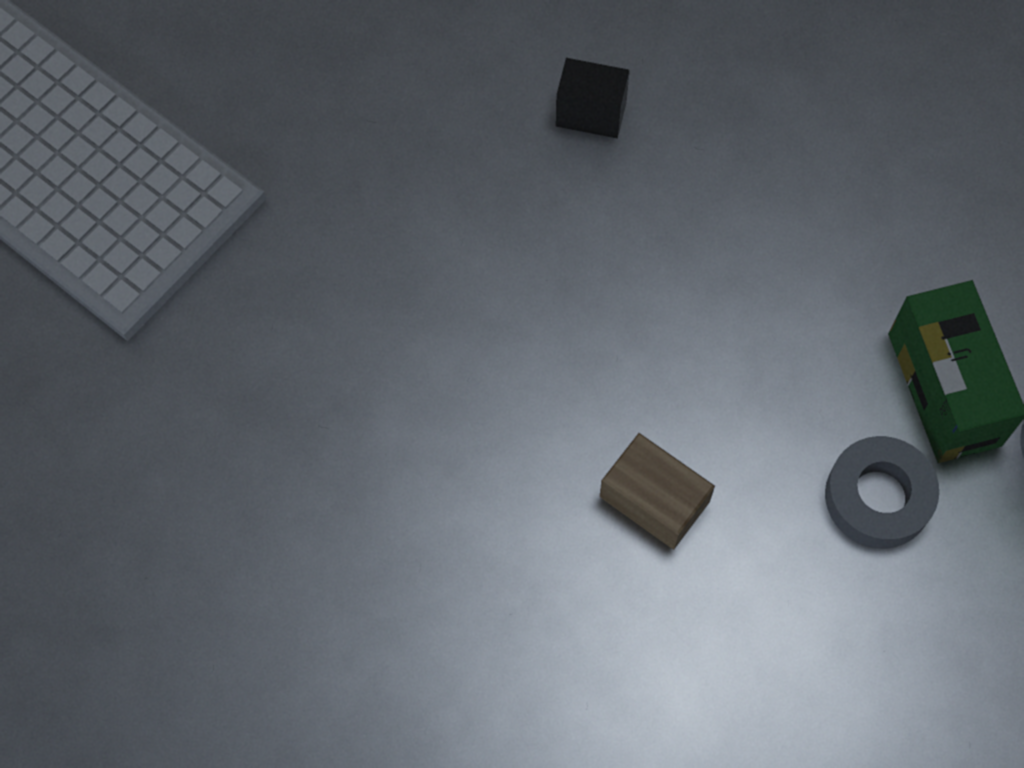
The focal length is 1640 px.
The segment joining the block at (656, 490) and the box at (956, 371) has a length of 189 mm.
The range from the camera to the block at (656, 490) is 955 mm.
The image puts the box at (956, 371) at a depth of 956 mm.
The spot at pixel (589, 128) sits 1080 mm from the camera.
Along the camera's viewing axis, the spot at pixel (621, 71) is 1056 mm out.
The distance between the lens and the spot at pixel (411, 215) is 1064 mm.
